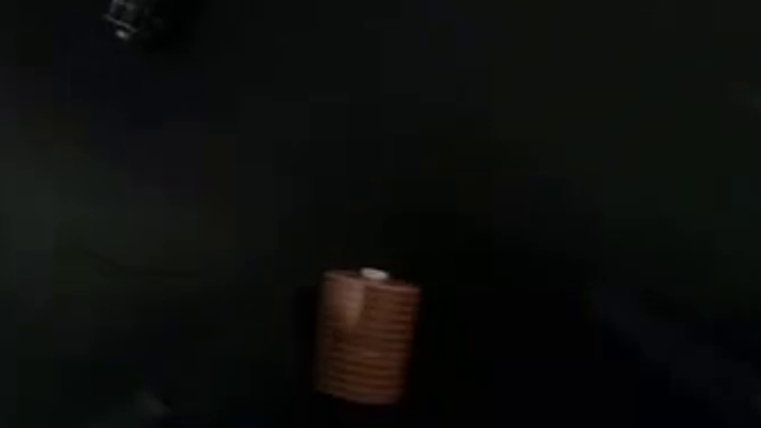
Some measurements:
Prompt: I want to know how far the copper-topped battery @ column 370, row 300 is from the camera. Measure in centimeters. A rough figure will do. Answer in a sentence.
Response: Relative to the camera, the copper-topped battery @ column 370, row 300 sits at a depth of 10 centimeters.

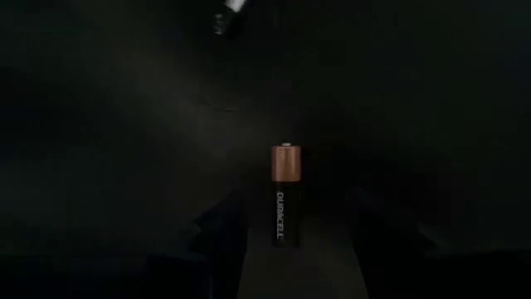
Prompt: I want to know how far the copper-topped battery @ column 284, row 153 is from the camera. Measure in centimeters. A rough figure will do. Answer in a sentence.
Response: Relative to the camera, the copper-topped battery @ column 284, row 153 sits at a depth of 13 centimeters.

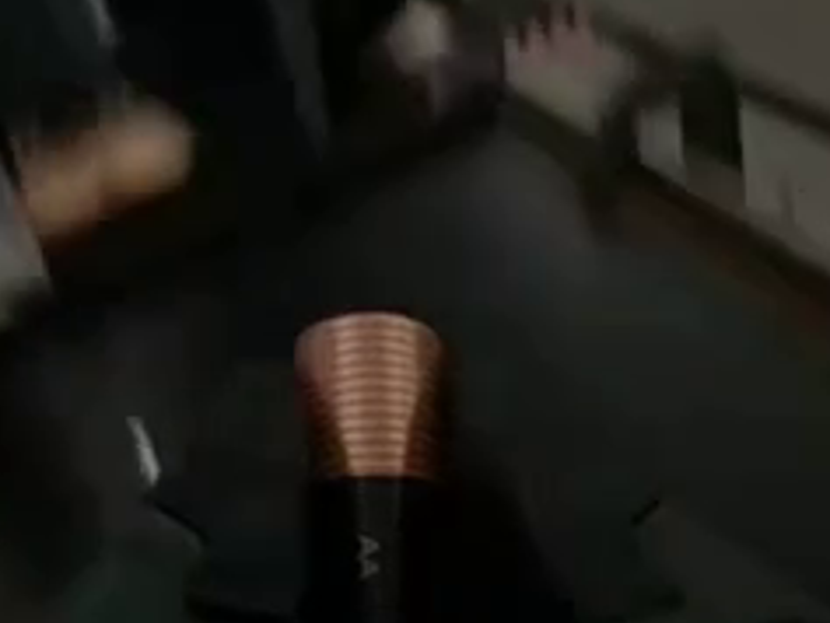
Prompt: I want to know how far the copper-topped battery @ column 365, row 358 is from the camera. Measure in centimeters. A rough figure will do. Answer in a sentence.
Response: Relative to the camera, the copper-topped battery @ column 365, row 358 sits at a depth of 10 centimeters.

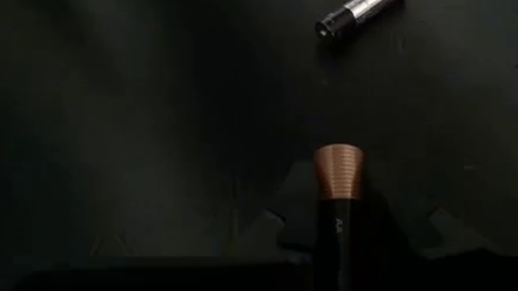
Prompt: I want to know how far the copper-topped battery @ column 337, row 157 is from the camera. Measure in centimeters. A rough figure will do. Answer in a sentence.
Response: Relative to the camera, the copper-topped battery @ column 337, row 157 sits at a depth of 10 centimeters.

